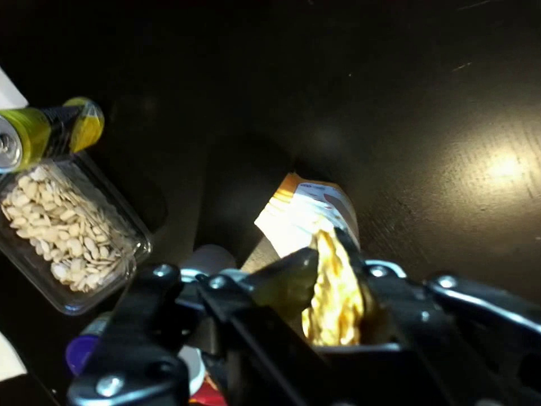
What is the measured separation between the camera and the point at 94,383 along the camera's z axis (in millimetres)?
80

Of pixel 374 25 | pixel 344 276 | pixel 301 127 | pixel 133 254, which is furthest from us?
pixel 133 254

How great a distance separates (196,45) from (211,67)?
0.087 ft

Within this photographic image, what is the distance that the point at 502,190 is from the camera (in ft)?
1.39

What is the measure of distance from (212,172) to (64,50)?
21.9cm

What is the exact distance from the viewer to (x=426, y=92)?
40.4cm

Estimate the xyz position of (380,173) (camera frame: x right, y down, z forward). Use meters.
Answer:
(0.114, -0.031, 0.439)

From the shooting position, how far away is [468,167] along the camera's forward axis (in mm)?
421

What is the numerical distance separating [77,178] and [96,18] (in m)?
0.18

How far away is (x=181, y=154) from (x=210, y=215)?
0.08 meters

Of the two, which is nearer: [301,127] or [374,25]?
[374,25]

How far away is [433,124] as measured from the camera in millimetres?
413

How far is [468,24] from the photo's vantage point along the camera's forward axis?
0.38 meters

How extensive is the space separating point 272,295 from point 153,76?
38.9 cm

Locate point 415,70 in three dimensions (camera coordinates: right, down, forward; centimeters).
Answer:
(13.5, -12.4, 39.9)

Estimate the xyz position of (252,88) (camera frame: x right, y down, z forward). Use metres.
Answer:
(-0.019, -0.120, 0.434)

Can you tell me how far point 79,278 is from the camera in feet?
1.68

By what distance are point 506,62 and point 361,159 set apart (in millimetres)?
150

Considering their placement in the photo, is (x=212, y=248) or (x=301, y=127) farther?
(x=212, y=248)

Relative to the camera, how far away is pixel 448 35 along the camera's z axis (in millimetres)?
384

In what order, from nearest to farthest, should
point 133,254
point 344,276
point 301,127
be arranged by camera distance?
point 344,276 → point 301,127 → point 133,254

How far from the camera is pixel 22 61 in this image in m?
0.47

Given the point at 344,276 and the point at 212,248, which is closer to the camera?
the point at 344,276
